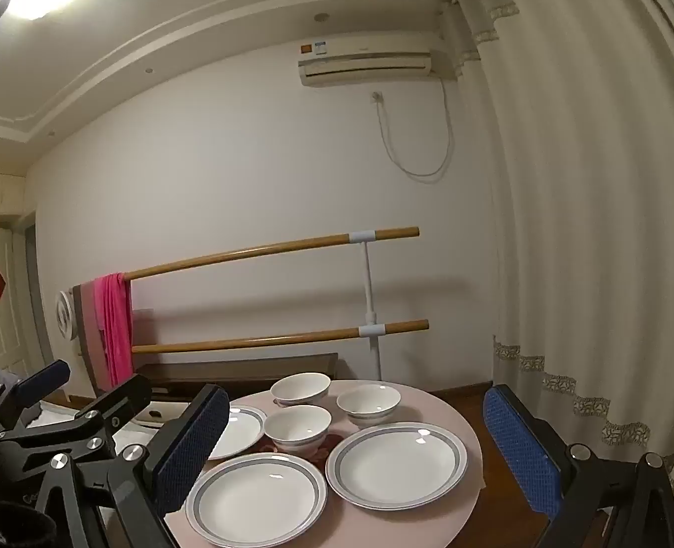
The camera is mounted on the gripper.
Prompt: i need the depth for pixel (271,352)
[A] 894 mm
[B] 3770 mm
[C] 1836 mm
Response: [C] 1836 mm

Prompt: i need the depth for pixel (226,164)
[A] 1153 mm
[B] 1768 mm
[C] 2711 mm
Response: [B] 1768 mm

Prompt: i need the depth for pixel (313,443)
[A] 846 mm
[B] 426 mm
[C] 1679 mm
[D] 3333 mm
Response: [B] 426 mm

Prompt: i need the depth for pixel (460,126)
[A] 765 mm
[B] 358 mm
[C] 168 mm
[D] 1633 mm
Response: [D] 1633 mm

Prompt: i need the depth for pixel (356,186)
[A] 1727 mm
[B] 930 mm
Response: [A] 1727 mm

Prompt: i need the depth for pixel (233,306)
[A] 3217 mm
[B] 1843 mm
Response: [B] 1843 mm

